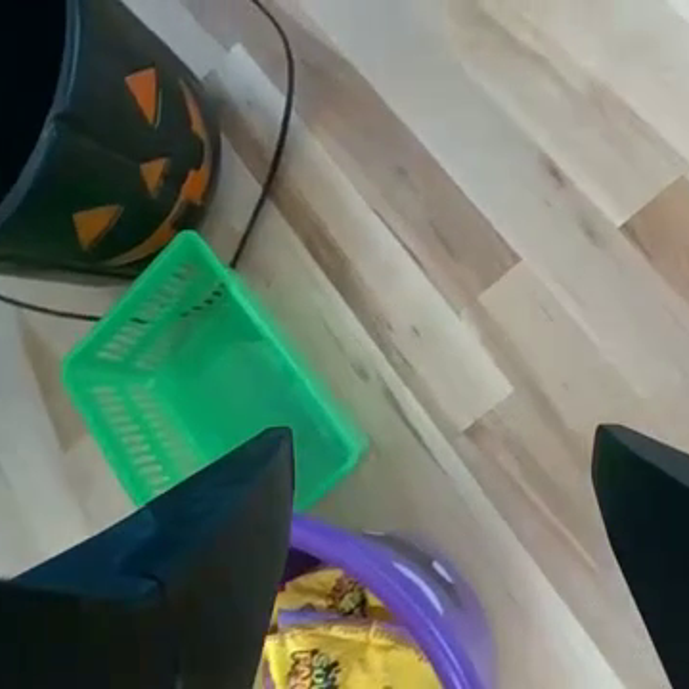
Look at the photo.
> With depth held fixed, what translation aligns the gripper with the purple bucket near [416, 584] in centimeters? Round it.
left 0 cm; down 8 cm
> The purple bucket near [416, 584]: how far in front of the fingers, along the direction the hand points in centimeters? Round it.
5 cm
